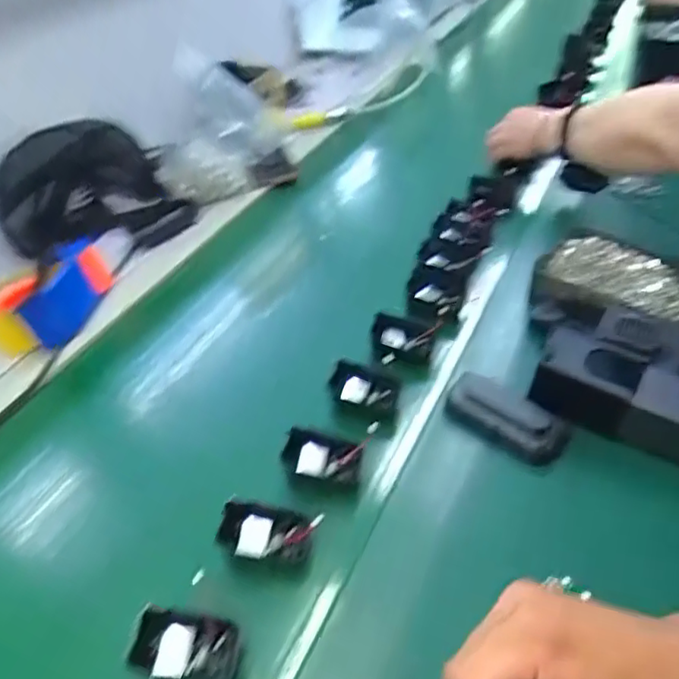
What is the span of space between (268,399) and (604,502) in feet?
2.847

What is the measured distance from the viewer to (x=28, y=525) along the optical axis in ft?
3.242

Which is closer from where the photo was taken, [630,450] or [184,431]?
[630,450]

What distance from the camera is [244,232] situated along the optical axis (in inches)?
41.57

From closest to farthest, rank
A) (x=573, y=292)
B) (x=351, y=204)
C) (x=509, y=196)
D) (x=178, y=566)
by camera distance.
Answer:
(x=573, y=292) → (x=509, y=196) → (x=178, y=566) → (x=351, y=204)

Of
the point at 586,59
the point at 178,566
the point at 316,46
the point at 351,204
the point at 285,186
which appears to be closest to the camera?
the point at 285,186

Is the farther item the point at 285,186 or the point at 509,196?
the point at 285,186

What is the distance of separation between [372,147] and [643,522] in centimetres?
122.0

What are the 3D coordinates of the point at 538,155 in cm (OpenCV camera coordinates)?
(28.1, -26.1, 84.5)

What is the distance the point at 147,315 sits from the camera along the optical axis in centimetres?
100.4

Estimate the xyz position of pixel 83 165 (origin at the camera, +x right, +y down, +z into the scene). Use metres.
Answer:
(-0.383, -0.259, 0.899)

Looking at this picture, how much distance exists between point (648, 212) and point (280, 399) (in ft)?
2.633

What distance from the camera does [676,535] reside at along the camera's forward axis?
0.504 meters

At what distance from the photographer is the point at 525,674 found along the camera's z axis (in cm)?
24.8

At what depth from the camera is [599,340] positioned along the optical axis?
1.757 ft

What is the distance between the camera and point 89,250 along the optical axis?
73.9 cm

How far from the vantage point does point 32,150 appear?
787 mm

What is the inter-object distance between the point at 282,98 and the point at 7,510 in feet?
2.941

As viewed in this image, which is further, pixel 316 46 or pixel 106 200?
pixel 316 46

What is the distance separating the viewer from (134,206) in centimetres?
94.3

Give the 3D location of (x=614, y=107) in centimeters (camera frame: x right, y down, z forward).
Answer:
(31.6, -26.7, 68.8)

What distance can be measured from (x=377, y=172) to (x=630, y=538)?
133.3 centimetres

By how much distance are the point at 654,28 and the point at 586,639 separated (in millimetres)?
1379
